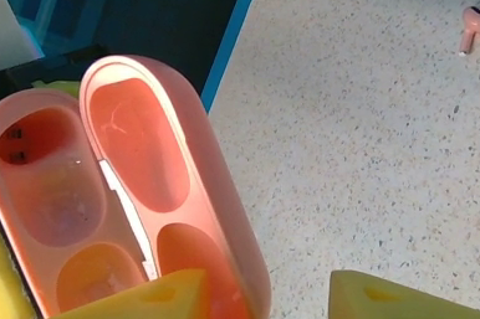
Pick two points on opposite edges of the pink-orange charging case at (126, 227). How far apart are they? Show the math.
Physical size: about 4.1 cm
Opposite edges: (23, 269), (234, 185)
Size in pixels = sqrt((234 - 23)^2 + (269 - 185)^2) = 227 px
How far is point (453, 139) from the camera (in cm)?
31.0
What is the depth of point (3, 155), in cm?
9.6
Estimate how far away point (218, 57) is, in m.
0.729
